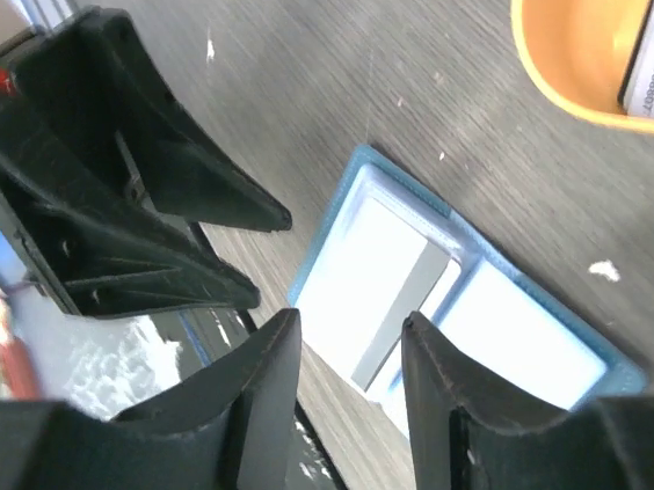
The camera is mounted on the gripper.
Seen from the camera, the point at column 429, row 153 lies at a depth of 22 centimetres.
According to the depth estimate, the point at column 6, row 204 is 18 centimetres from the camera.
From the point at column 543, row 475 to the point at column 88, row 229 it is 20 centimetres.
